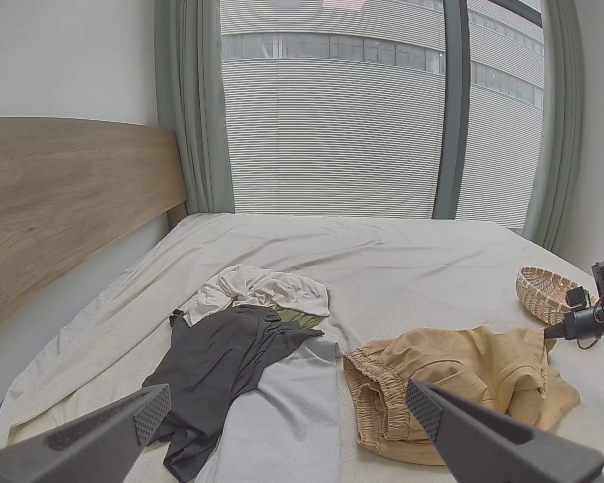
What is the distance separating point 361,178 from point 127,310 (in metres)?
1.383

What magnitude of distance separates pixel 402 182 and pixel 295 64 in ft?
3.100

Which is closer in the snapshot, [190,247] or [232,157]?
[190,247]

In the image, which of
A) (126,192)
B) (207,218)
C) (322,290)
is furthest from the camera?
(207,218)

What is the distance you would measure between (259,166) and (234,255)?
0.770 metres

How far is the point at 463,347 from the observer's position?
41.0 cm

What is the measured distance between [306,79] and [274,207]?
2.514 feet

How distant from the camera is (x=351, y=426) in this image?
12.43 inches

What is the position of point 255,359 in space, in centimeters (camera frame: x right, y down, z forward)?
(-7.4, 19.2, 38.8)

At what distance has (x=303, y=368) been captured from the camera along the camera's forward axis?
0.403 metres

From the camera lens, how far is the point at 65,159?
48.8 centimetres

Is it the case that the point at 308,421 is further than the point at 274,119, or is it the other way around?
the point at 274,119

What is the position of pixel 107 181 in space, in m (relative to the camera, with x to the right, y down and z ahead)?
(-0.607, -0.200, 0.670)

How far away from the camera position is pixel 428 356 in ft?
1.032

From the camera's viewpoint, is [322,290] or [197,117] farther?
[197,117]

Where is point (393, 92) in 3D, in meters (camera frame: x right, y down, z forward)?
(0.551, -0.892, 1.382)

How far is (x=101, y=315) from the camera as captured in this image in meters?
0.488

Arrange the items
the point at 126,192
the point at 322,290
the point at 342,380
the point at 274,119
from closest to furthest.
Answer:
the point at 342,380 < the point at 322,290 < the point at 126,192 < the point at 274,119

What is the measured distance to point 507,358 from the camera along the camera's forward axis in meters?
0.345

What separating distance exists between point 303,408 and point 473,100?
1852mm

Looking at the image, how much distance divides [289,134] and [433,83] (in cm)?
96.8

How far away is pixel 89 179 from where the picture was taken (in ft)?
1.921

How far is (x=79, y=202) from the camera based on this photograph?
546mm
